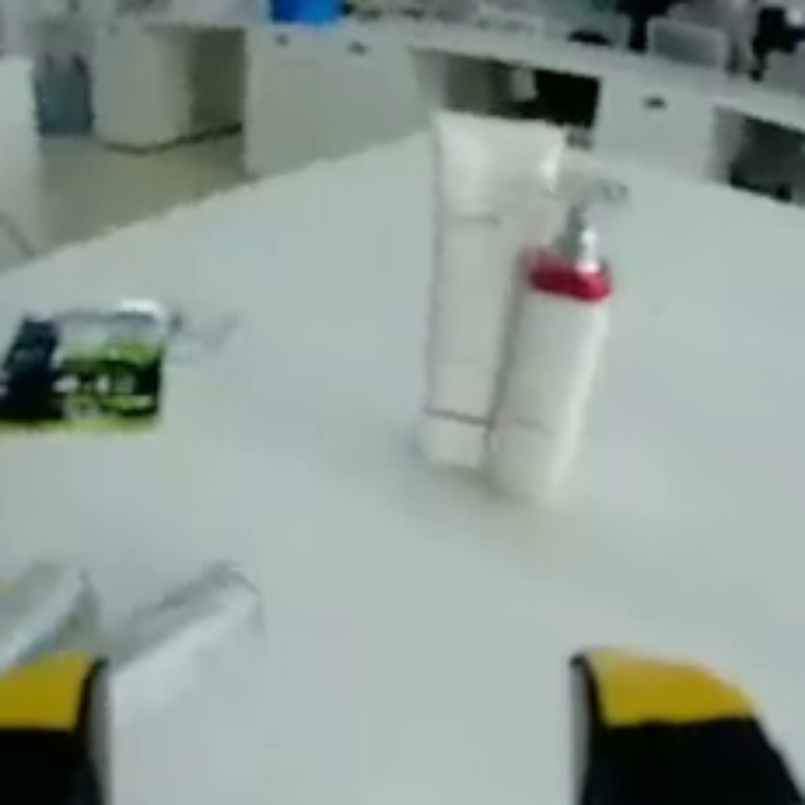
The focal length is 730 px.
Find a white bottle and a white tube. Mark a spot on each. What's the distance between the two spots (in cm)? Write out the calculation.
White bottle: at (561, 323), depth ≈ 31.9 cm
White tube: at (491, 166), depth ≈ 32.2 cm
Difference across the image ≈ 7.8 cm
Depth difference = 32.2 - 31.9 = 0.3 cm
Straight-line distance = sqrt(difference across the image^2 + depth difference^2) = sqrt(7.8^2 + 0.3^2) = 7.8 cm
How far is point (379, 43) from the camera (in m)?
2.68
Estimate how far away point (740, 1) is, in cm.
347.0
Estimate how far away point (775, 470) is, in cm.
38.9
